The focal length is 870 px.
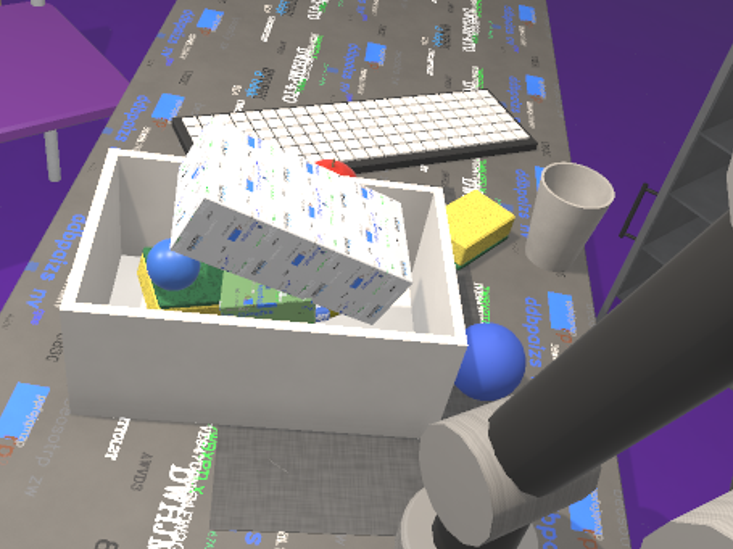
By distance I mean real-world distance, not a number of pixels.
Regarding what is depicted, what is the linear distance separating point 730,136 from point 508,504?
1588 mm

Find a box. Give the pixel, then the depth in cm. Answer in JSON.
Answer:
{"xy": [289, 224], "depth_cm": 64.4}

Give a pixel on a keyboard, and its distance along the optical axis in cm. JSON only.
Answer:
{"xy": [380, 129], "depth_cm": 106.2}

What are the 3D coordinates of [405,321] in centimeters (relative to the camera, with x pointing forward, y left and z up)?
(84.1, -3.7, -4.5)

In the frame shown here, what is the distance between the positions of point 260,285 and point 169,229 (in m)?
0.160

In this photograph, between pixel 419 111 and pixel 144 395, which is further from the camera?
pixel 419 111

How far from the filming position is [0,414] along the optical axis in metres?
0.694

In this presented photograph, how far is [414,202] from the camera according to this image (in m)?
0.810

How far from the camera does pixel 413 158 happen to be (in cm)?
103.1

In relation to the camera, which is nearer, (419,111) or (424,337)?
(424,337)

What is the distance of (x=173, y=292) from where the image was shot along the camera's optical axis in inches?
28.78

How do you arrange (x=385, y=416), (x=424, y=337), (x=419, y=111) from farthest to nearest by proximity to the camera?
(x=419, y=111)
(x=385, y=416)
(x=424, y=337)

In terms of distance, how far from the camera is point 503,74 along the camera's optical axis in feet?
4.097

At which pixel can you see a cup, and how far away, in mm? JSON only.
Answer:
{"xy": [564, 219], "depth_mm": 883}

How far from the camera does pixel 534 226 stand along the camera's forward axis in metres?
0.922

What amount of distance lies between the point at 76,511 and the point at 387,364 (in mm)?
254

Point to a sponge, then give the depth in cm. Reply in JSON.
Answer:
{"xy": [476, 226], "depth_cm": 92.0}

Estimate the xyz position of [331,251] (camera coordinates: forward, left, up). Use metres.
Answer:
(0.656, 0.027, 0.017)

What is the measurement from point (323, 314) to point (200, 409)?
13.9cm

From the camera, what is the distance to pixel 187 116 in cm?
101.3

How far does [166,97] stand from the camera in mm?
1060
